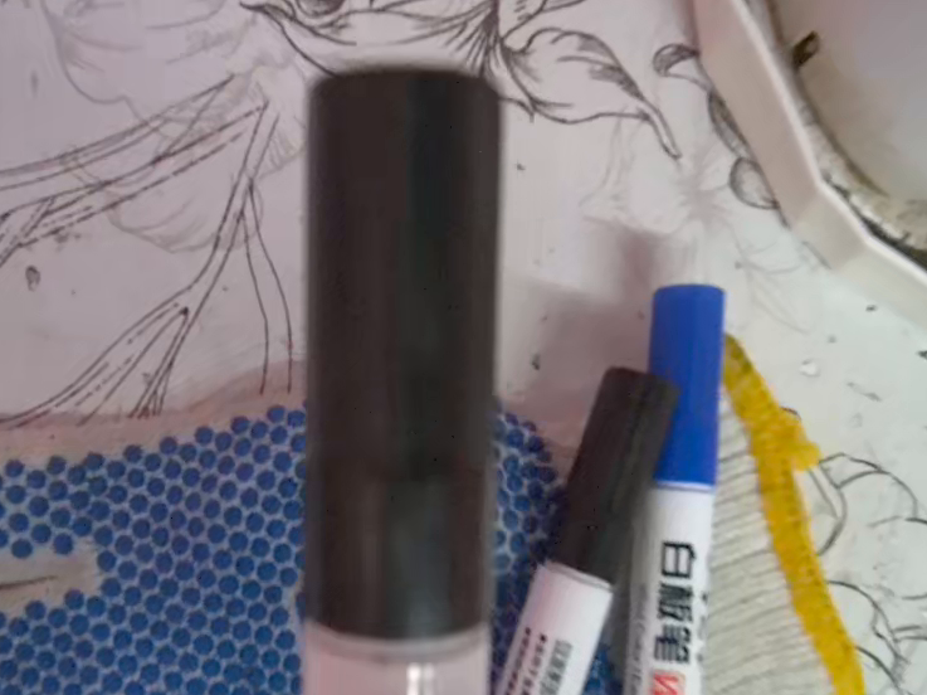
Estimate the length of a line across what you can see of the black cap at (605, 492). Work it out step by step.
True size ~ 3.4 cm
Opposite edges: (579, 569), (646, 373)
Apparent size = sqrt((646 - 579)**2 + (569 - 373)**2) = 207 px
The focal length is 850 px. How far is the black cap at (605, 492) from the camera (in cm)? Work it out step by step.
Distance from the camera = focal length * true size / apparent size = 850 * 3.4 / 207 = 14.0 cm
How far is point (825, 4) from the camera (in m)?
0.158
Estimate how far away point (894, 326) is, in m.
0.180
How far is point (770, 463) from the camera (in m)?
0.164
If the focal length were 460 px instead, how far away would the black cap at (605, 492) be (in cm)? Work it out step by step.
Distance from the camera = focal length * true size / apparent size = 460 * 3.4 / 207 = 7.6 cm
